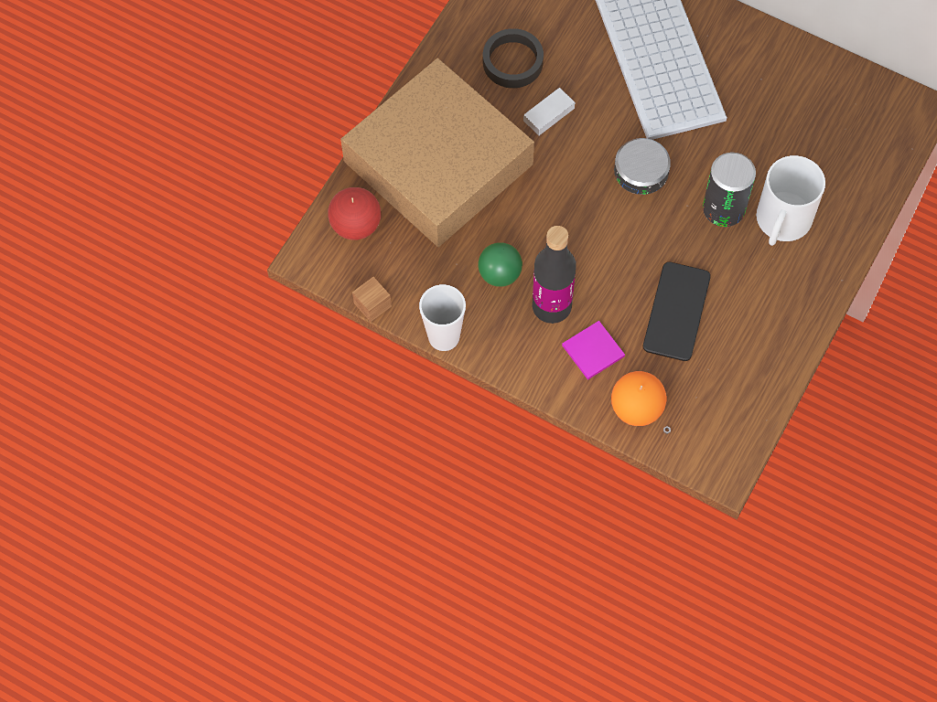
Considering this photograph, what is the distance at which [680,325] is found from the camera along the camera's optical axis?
271.1 cm

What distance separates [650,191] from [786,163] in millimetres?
215

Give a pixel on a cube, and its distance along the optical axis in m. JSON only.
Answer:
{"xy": [371, 299], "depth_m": 2.698}

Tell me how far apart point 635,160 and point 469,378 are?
430mm

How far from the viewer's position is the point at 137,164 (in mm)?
3804

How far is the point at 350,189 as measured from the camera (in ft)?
8.992

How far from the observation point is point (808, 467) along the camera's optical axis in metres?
3.522

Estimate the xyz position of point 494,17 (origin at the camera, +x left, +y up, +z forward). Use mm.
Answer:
(-42, 541, 2942)

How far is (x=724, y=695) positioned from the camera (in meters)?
3.346

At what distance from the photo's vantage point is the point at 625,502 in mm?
3497

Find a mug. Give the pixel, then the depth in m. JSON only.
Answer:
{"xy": [790, 198], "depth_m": 2.800}

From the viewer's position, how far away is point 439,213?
271.8cm

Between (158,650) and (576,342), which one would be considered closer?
(576,342)

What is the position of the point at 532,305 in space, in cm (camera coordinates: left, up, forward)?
(-9.6, 6.8, 273.6)

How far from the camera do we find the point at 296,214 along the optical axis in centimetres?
375.3

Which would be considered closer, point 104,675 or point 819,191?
point 819,191

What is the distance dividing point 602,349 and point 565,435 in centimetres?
87.2

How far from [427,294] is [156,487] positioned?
3.600ft

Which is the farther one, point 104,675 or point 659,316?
point 104,675
